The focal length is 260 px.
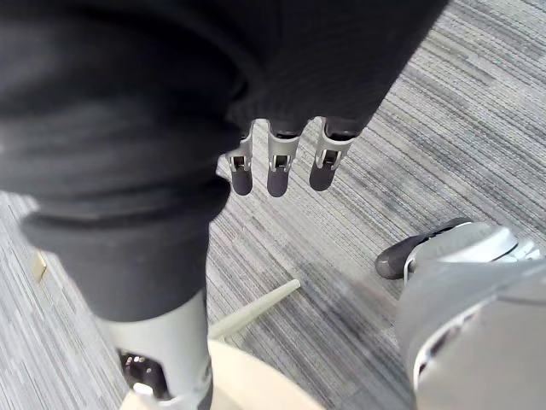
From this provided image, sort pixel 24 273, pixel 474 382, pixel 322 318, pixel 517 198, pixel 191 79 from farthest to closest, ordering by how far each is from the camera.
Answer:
pixel 24 273 → pixel 322 318 → pixel 517 198 → pixel 474 382 → pixel 191 79

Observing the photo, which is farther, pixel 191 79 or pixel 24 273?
pixel 24 273

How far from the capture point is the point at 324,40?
0.181 ft

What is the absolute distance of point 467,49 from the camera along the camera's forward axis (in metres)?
0.480

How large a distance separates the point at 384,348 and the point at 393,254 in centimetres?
20.1

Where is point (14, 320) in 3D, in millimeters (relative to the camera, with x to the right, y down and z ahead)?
(-1184, 501, 1207)

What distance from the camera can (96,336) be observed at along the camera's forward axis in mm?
931

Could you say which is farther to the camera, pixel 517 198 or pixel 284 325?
pixel 284 325

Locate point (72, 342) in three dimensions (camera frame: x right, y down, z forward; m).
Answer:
(-0.749, 0.494, 1.000)

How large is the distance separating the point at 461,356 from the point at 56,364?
141.8 centimetres

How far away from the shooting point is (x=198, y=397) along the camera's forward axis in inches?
3.03

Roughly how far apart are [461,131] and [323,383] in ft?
1.955

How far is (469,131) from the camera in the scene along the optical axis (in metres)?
0.479

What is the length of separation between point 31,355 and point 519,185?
1.780m

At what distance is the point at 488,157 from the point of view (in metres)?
0.467

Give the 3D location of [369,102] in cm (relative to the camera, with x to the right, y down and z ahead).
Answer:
(3.1, -3.4, 7.8)

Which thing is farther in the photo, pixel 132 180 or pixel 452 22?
pixel 452 22

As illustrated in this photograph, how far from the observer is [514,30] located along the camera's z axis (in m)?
0.450

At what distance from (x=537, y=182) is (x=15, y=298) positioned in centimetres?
187.0

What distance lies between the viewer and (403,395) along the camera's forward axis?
1.697ft

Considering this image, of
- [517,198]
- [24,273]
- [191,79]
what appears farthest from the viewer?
[24,273]

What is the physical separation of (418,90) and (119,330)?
24.79 inches

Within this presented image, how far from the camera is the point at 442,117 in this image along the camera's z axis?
1.632 feet
